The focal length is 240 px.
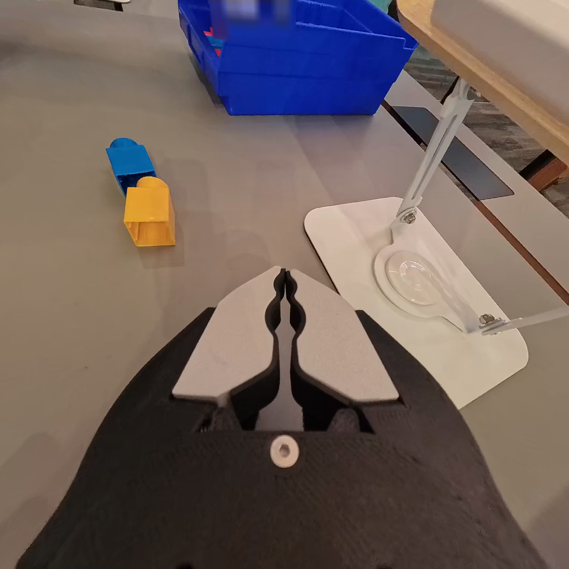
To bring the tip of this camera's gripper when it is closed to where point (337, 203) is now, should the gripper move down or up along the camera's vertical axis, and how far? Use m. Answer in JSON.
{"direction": "up", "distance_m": 0.091}

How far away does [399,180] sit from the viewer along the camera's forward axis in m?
0.34

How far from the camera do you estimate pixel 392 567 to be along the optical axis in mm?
37

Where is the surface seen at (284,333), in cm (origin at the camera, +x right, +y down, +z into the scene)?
(0.0, 4.0, 19.6)

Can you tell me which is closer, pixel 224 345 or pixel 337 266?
pixel 224 345

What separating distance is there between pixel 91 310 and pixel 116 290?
0.069ft

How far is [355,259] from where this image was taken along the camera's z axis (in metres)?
0.25

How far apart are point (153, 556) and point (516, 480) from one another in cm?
25.9

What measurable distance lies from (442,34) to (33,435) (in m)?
0.33

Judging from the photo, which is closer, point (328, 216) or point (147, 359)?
point (147, 359)

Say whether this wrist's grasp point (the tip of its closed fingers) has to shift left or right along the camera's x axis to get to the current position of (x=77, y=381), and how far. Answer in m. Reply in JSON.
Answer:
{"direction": "left", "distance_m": 0.133}

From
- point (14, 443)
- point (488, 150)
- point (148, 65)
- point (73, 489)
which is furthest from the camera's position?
point (488, 150)

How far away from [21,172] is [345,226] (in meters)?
0.32

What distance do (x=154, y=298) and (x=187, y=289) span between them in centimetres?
2.5

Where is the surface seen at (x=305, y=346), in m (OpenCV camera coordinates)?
(0.007, 0.021, 0.080)

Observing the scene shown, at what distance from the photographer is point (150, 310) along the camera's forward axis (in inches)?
7.22

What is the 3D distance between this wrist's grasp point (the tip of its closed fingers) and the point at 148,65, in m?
0.43

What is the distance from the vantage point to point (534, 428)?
20.0 cm

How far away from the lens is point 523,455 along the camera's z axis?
0.19 m

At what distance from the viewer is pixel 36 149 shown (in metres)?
0.23

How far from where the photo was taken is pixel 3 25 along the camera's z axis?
1.065ft

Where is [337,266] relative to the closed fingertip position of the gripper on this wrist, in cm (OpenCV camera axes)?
(5.3, -1.1, 9.3)

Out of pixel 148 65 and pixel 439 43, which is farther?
pixel 148 65

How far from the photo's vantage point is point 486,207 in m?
0.35

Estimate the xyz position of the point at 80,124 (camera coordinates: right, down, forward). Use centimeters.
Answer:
(-22.6, -17.8, 26.5)

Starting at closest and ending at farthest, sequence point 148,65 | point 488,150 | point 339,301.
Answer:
point 339,301, point 148,65, point 488,150

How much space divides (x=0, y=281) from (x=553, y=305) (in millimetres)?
529
